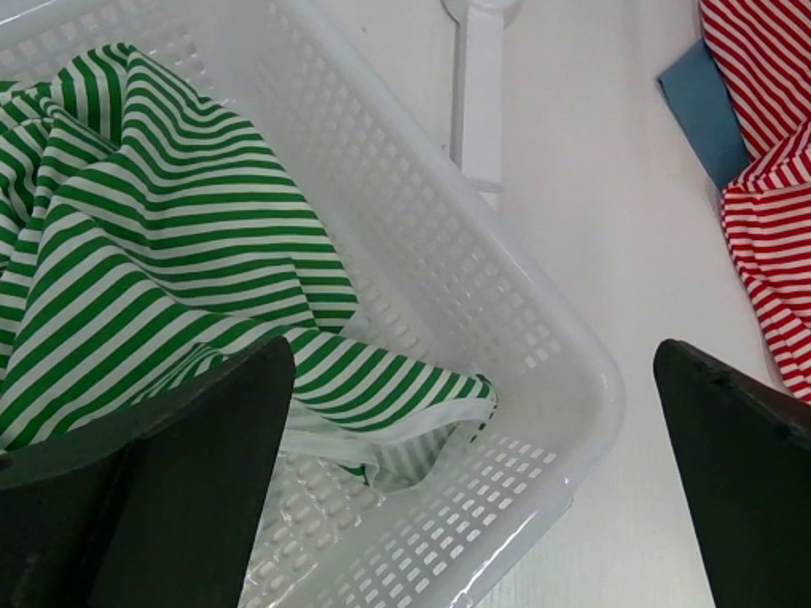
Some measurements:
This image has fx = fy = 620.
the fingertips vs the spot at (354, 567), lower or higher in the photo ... Higher.
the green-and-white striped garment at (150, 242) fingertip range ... 21 centimetres.
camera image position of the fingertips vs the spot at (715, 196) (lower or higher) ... Lower.
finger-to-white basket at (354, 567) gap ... 23 centimetres.
